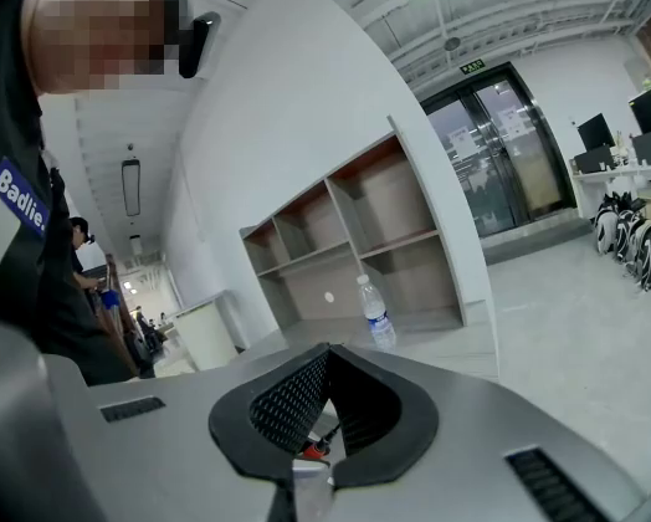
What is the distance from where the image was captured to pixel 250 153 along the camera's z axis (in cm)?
89.3

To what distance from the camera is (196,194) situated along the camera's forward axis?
1443 mm

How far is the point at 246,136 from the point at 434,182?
97.9 cm

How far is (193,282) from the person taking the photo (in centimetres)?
218.3

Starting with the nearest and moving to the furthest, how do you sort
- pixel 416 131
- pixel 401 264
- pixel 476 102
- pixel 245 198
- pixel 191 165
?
1. pixel 416 131
2. pixel 401 264
3. pixel 245 198
4. pixel 191 165
5. pixel 476 102

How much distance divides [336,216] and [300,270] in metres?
0.344

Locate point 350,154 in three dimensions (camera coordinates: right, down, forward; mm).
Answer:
(89, -375, 600)

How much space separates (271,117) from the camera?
0.744 metres

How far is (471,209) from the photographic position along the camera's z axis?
245.0 centimetres

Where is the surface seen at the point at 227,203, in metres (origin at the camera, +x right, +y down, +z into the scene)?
(-0.657, -0.382, 1.145)

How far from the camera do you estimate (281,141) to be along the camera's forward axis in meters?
0.753

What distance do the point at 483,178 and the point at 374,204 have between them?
2960mm

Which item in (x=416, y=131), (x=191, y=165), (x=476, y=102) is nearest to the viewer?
(x=416, y=131)

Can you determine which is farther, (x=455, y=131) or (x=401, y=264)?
(x=455, y=131)

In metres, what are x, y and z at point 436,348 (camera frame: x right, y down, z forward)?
(0.279, 0.225, 0.411)

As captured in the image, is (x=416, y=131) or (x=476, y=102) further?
(x=476, y=102)

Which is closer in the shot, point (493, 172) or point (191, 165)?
point (191, 165)

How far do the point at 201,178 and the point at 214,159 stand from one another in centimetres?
29.0

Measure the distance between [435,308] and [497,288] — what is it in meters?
1.888

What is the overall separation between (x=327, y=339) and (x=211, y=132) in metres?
1.551

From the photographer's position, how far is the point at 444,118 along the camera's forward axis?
2.189 metres

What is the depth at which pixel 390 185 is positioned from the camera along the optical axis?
560mm

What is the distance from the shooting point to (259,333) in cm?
139.1
